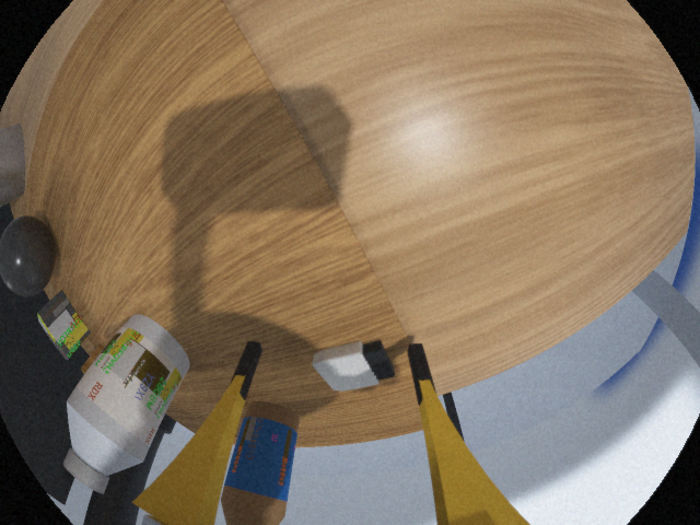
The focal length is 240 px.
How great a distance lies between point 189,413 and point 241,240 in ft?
0.874

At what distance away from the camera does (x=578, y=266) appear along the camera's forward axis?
0.095 meters

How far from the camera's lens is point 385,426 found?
0.171 meters

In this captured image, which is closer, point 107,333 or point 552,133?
point 552,133

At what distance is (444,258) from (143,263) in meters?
0.157

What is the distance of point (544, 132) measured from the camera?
6.6 centimetres

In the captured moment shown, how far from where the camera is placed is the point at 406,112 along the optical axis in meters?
0.069

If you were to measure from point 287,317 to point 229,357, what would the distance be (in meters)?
0.061

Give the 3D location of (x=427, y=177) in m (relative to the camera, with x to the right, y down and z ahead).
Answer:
(0.028, -0.031, 0.080)

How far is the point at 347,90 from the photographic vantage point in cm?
6.6

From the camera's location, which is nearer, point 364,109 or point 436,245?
point 364,109

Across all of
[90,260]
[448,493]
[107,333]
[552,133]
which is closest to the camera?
[448,493]

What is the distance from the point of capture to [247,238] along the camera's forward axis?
91 mm

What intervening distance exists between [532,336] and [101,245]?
294 mm

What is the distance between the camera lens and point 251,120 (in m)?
0.069

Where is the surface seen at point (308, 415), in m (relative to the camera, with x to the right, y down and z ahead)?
(-0.033, 0.123, 0.163)

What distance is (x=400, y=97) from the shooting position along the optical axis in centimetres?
6.7
